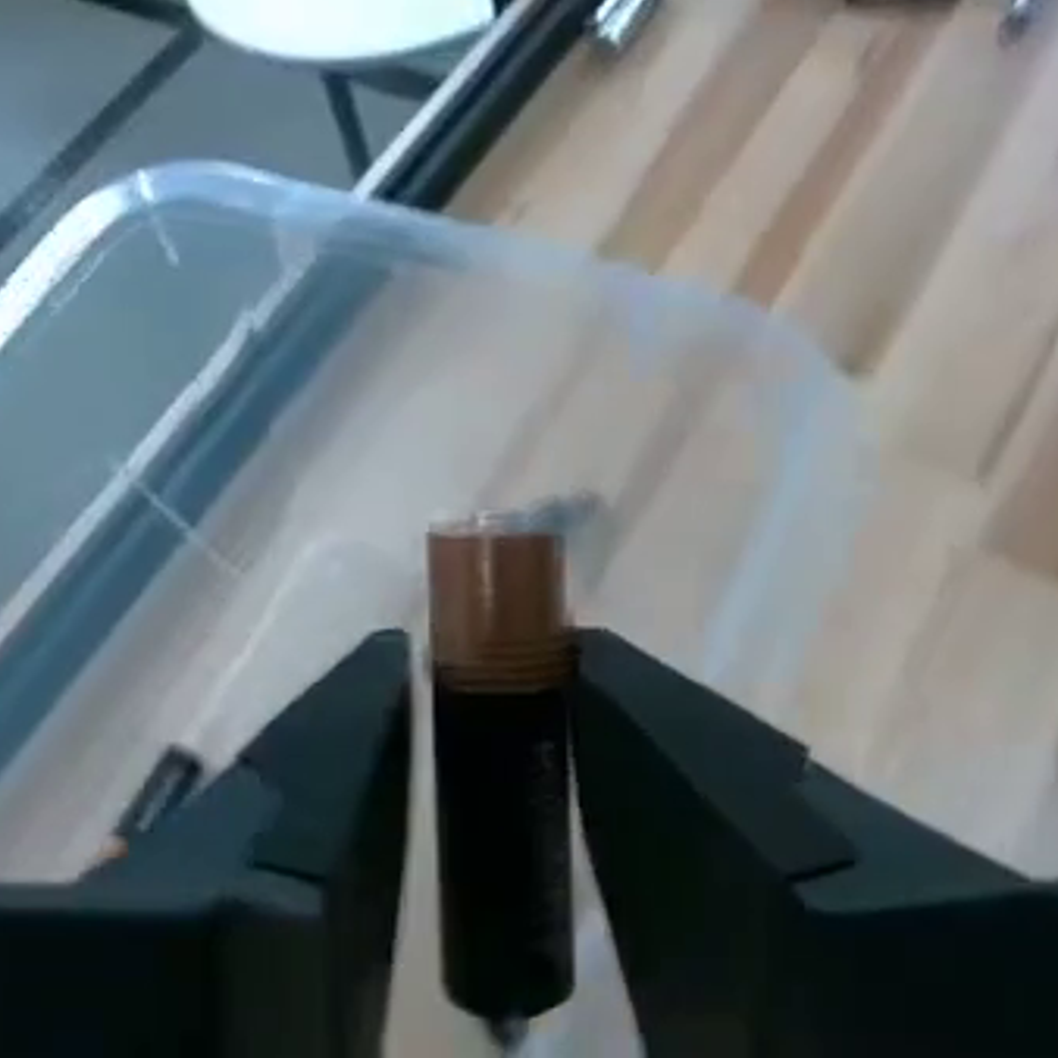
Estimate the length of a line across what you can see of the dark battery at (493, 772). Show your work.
Actual size ~ 1.3 cm
Endpoints: (437, 774), (568, 770)
Size in pixels = sqrt((568 - 437)**2 + (774 - 770)**2) = 131 px
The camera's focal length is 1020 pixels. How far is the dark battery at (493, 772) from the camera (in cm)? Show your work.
Depth = focal length * actual size / size in pixels = 1020 * 1.3 / 131 = 10.1 cm
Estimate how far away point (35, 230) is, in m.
1.872
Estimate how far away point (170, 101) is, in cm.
197.9
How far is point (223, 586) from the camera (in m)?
0.360
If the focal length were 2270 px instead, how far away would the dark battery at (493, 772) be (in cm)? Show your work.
Depth = focal length * actual size / size in pixels = 2270 * 1.3 / 131 = 22.5 cm
